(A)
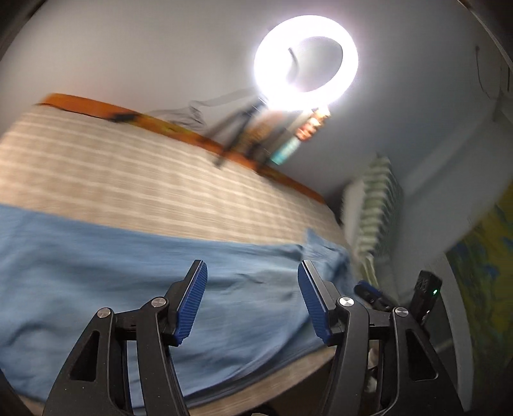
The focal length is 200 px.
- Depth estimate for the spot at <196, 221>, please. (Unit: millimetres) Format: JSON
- {"value_mm": 324}
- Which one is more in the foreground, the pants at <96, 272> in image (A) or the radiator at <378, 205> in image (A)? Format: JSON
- {"value": "pants"}
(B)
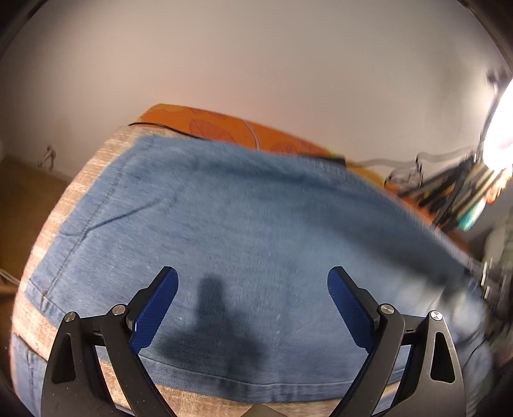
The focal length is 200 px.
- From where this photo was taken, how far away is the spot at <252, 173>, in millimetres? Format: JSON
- {"value_mm": 202}
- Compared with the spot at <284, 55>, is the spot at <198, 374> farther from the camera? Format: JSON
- {"value": false}
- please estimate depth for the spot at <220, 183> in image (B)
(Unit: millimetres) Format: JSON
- {"value_mm": 187}
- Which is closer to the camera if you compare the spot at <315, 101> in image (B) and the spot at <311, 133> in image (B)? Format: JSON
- {"value": "spot at <315, 101> in image (B)"}
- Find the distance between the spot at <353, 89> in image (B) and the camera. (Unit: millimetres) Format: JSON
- {"value_mm": 216}
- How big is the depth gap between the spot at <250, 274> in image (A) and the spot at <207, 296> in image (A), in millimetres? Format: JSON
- {"value_mm": 68}
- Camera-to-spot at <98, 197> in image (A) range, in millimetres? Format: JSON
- {"value_mm": 221}
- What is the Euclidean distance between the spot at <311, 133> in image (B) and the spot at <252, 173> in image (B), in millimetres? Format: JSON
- {"value_mm": 155}
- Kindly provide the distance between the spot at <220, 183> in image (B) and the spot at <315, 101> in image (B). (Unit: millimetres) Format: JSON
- {"value_mm": 190}
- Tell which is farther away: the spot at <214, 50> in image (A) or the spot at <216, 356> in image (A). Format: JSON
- {"value": "spot at <214, 50> in image (A)"}
